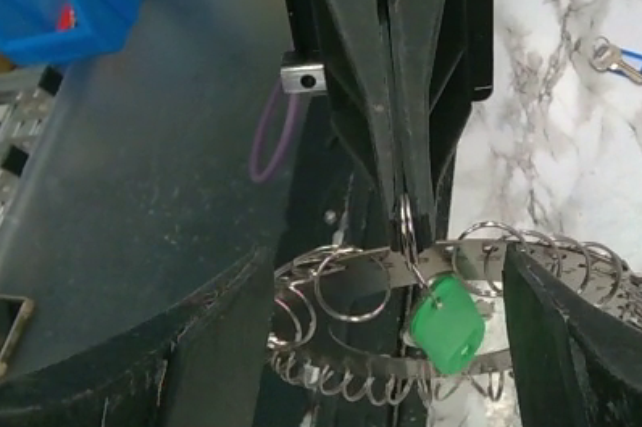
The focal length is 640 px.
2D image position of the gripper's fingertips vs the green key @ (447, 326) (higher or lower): higher
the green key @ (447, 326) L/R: right
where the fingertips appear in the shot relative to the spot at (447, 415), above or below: above
